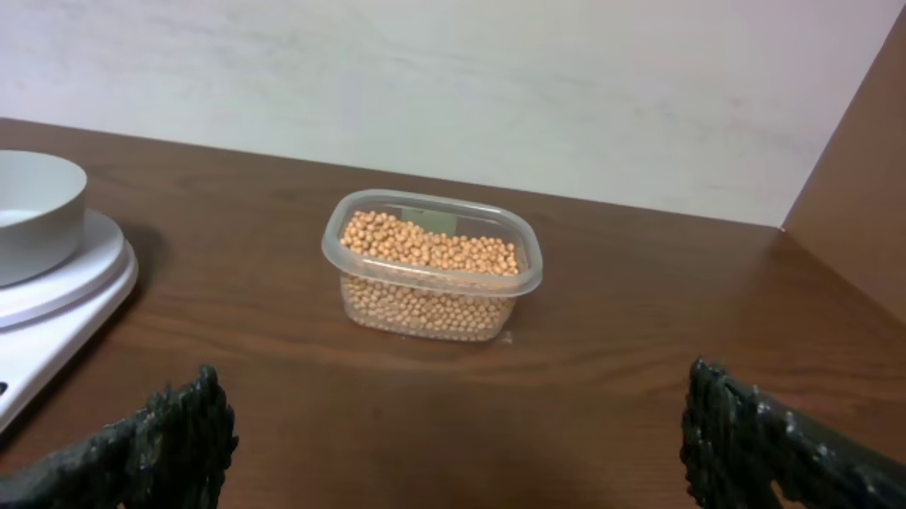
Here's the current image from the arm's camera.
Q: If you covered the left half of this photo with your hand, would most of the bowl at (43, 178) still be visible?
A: no
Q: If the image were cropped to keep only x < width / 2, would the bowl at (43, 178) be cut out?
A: no
